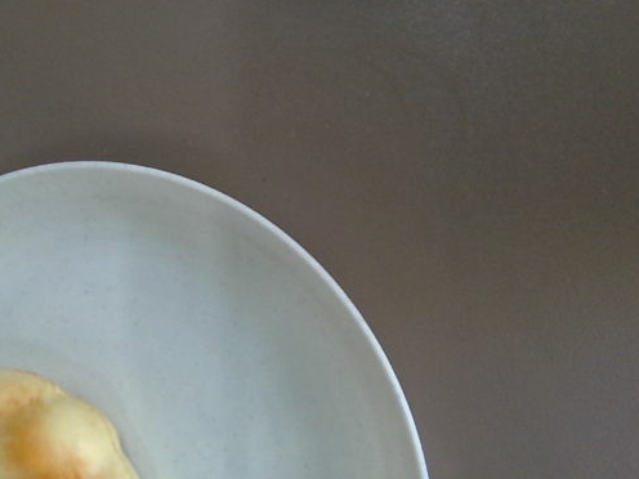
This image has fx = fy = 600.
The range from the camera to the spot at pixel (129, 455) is 20 cm.
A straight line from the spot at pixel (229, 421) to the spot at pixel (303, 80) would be 11 cm long.
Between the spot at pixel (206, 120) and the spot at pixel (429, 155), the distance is 7 cm.
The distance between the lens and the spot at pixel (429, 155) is 18 cm.
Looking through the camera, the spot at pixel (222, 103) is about 20 cm away.
